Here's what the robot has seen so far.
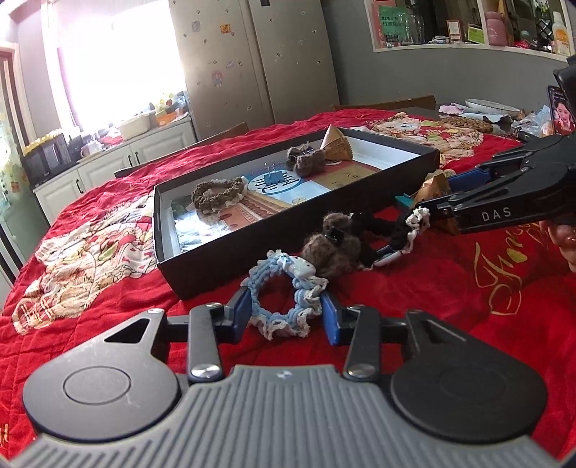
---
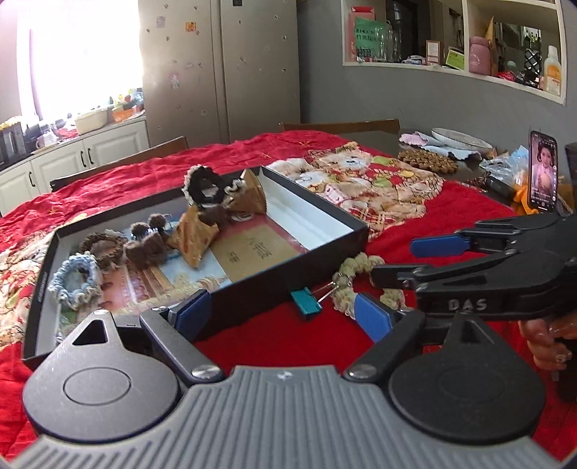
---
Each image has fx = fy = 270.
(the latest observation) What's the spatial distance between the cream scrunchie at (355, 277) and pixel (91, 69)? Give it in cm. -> around 236.3 centimeters
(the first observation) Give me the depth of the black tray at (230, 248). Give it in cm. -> around 20.0 centimeters
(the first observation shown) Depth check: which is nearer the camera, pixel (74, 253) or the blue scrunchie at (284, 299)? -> the blue scrunchie at (284, 299)
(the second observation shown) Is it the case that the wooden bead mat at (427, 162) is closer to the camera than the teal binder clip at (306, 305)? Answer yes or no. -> no
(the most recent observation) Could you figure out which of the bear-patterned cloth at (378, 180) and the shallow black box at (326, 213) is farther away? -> the bear-patterned cloth
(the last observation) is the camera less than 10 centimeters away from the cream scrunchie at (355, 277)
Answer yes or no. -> no
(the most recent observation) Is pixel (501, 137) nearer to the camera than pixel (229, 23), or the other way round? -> pixel (501, 137)
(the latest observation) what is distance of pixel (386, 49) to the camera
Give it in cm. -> around 101.2 centimeters
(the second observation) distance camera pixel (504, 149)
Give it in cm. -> around 61.9 centimeters
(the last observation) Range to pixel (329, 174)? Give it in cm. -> around 45.4 centimeters
